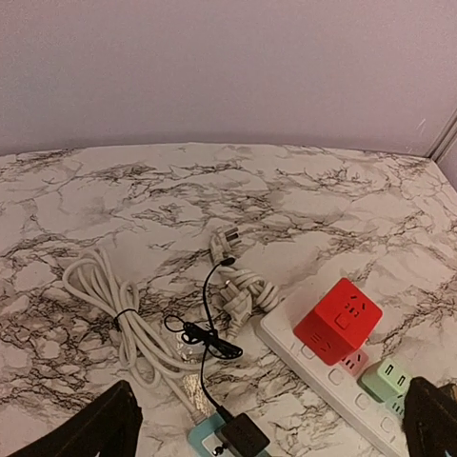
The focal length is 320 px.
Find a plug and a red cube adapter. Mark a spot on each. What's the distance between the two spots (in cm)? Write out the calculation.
Plug: at (241, 437), depth: about 22.4 cm
Red cube adapter: at (336, 327), depth: about 28.7 cm
Gap across the image: about 11.5 cm
Depth gap = 28.7 - 22.4 = 6.3 cm
Straight-line distance = sqrt(gap across the image^2 + depth gap^2) = sqrt(11.5^2 + 6.3^2) = 13.1 cm
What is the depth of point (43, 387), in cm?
25.2
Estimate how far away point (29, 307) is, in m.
0.297
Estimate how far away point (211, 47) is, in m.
0.418
